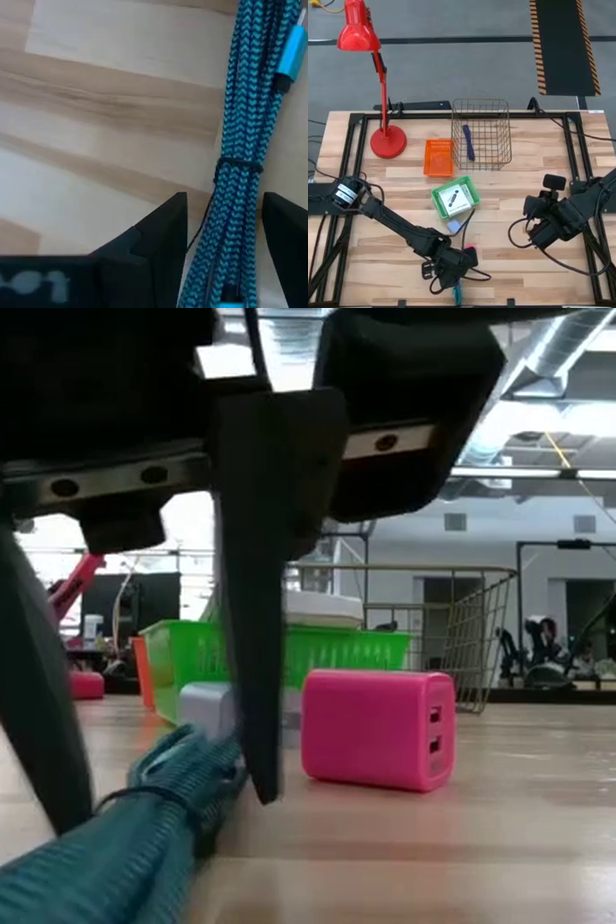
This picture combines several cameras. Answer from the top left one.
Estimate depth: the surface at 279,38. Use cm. Approx. 9.4 centimeters
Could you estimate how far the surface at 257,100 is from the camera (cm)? Approx. 9.7 centimeters
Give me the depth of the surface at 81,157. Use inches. Approx. 5.5 inches
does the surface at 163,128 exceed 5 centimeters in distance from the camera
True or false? True
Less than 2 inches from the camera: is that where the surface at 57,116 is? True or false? False
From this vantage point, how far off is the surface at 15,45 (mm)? Approx. 159 millimeters
